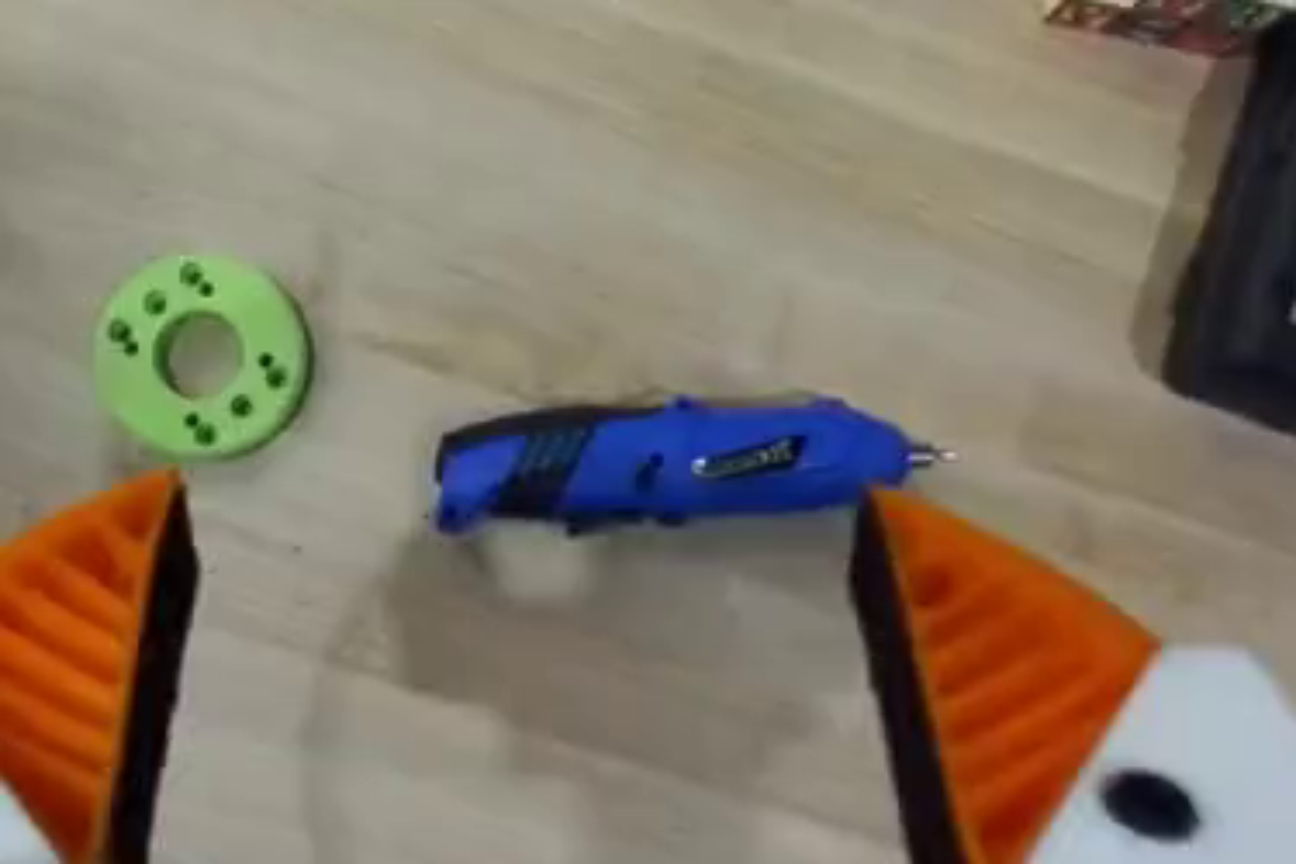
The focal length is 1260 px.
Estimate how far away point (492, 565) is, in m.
0.56
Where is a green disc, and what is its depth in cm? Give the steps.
Location: (195, 426)
Edge pixels: (95, 357), (309, 357)
Size in pixels = 309 − 95 = 214 px
Actual size ≈ 9.0 cm
Depth = focal length × actual size ÷ size in pixels = 1260 × 9.0 ÷ 214 = 53.0 cm
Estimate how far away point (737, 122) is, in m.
0.58
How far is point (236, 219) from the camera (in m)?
0.56
